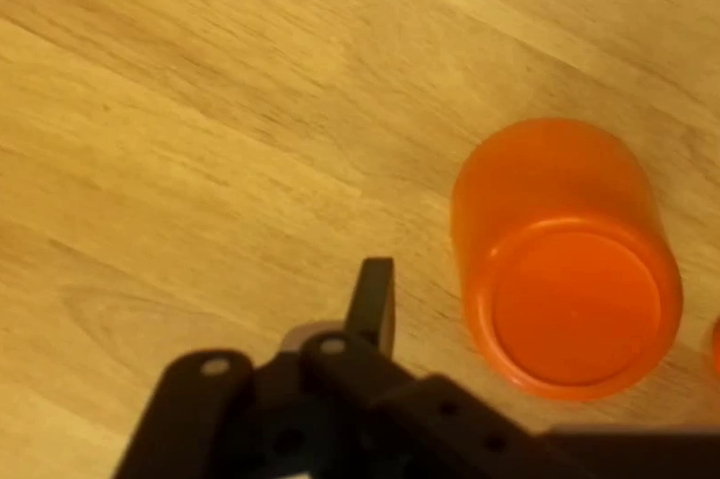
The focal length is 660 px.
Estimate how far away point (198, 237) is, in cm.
26.5
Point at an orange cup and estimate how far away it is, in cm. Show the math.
Location: (568, 267)
Endpoints: (460, 276), (666, 242)
Apparent span = √((666 - 460)² + (276 - 242)²) = 209 px
Physical span ≈ 5.2 cm
Depth = focal length · physical span / apparent span = 660 · 5.2 / 209 = 16.4 cm
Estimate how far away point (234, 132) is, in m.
0.251
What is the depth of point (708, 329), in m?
0.257
